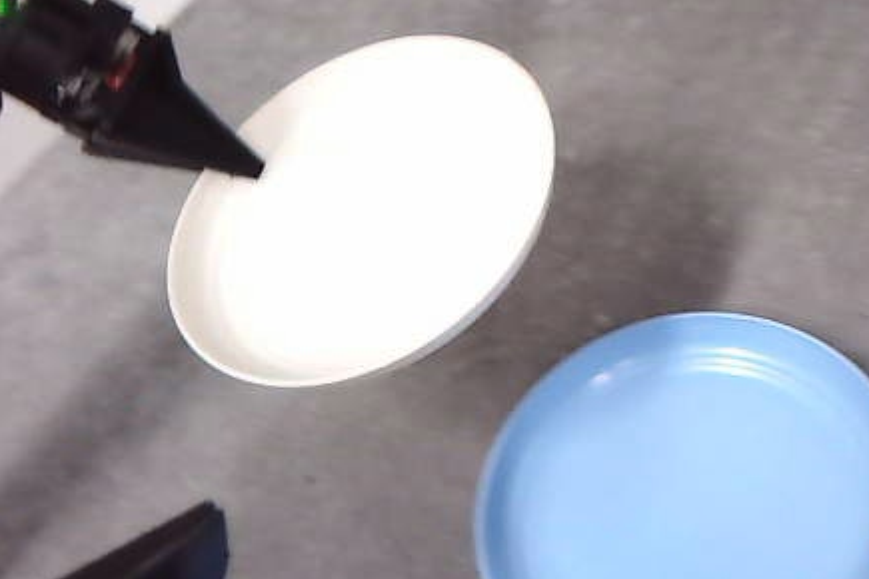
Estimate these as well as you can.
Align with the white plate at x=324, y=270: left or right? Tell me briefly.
Left, judging by the image.

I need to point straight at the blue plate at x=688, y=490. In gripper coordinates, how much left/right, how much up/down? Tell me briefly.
Shift 0.063 meters right and 0.164 meters down.

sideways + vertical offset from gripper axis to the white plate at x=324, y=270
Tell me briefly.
Go 0.112 meters left and 0.066 meters down.

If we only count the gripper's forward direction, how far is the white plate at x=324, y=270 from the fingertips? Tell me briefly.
About 0.309 meters along the axis.

